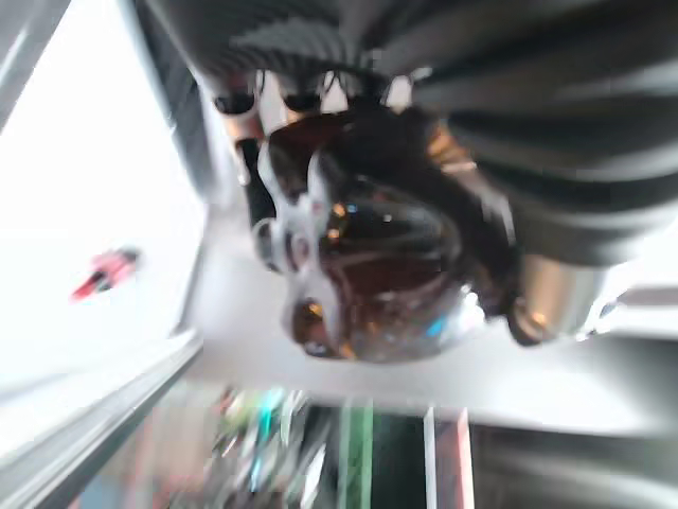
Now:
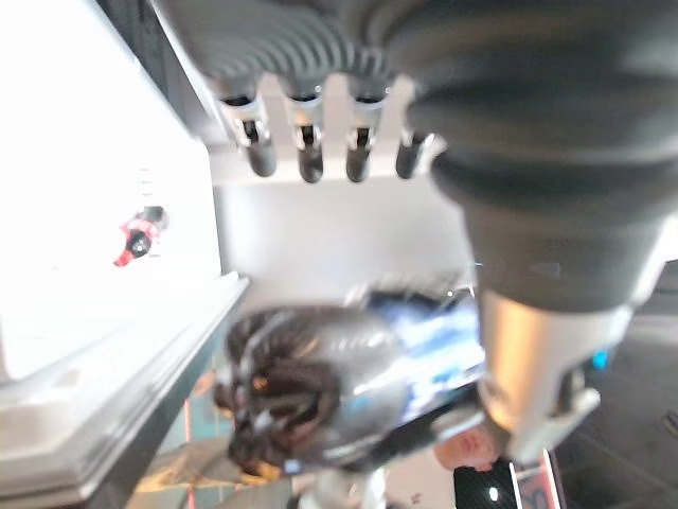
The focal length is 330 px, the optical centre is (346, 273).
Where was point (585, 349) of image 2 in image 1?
on the gripper
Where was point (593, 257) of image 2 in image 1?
on the gripper
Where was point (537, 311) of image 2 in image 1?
on the gripper
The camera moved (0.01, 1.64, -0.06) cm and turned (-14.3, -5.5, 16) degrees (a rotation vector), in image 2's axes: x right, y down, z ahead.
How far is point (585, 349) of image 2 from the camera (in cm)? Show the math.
Same point in image 1: it moves with the camera, so can't triangulate
Depth ≈ 7.2 cm
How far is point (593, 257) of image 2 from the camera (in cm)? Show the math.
Same point in image 1: it moves with the camera, so can't triangulate
Depth ≈ 5.5 cm
